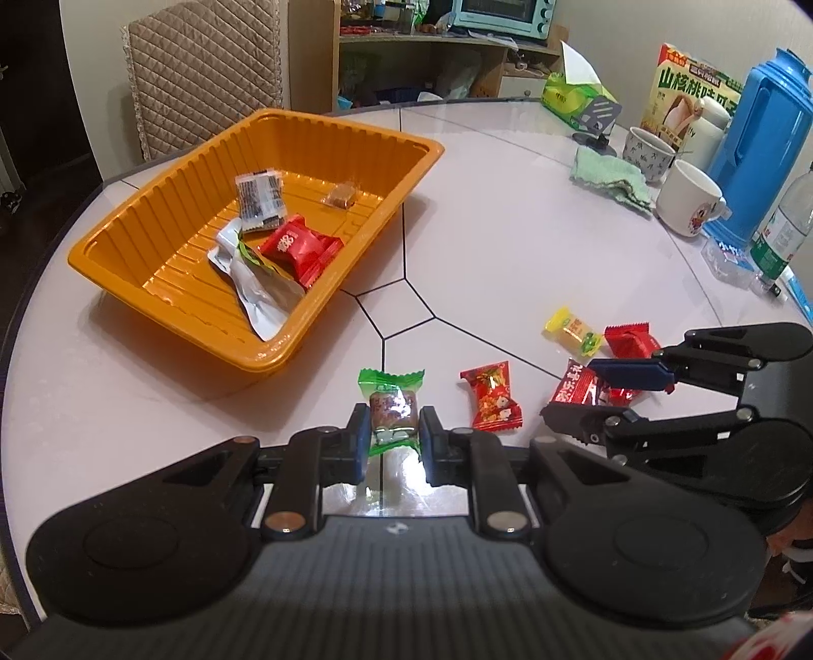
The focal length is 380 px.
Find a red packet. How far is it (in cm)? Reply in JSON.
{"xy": [498, 411], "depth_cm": 22.3}
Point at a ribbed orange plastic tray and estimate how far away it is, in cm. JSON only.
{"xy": [145, 253], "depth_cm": 26.8}
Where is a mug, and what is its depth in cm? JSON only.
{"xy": [690, 200], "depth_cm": 36.3}
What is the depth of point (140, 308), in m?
0.18
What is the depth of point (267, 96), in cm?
89.6
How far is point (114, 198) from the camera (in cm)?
35.7
